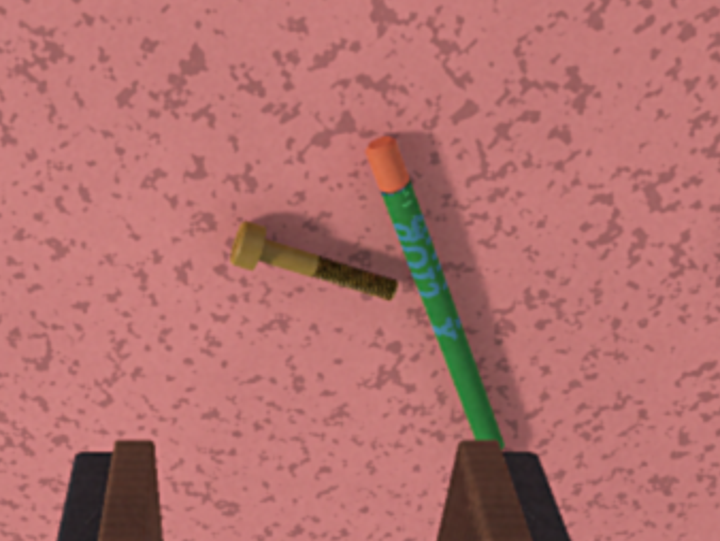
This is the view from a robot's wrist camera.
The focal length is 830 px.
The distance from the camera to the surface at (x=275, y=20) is 179 millimetres.
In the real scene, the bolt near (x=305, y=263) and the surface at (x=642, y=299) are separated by 90 millimetres, point to point.
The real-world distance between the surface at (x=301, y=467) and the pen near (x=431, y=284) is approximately 77 millimetres.
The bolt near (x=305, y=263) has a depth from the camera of 202 millimetres.
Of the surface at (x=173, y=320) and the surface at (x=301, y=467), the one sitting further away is the surface at (x=301, y=467).
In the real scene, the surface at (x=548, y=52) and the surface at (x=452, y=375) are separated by 86 millimetres, point to point.
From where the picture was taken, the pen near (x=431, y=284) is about 210 millimetres away.
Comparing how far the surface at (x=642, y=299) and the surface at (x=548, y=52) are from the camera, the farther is the surface at (x=642, y=299).
